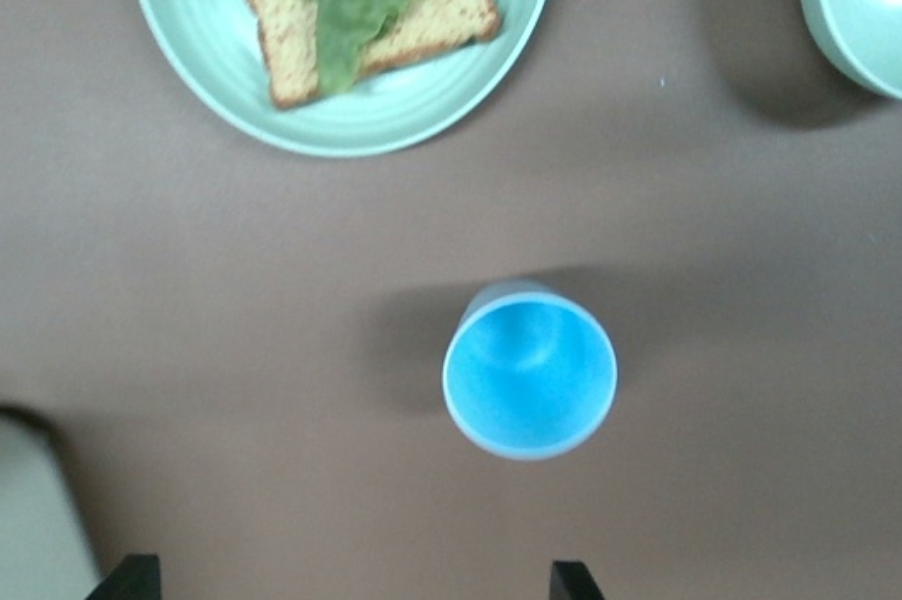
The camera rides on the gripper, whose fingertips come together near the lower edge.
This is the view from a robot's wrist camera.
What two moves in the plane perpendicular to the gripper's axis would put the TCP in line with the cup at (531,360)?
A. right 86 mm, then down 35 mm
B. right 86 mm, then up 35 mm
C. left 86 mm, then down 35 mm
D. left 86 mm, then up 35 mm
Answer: B. right 86 mm, then up 35 mm
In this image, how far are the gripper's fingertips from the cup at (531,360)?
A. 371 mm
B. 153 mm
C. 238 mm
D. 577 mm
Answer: C. 238 mm
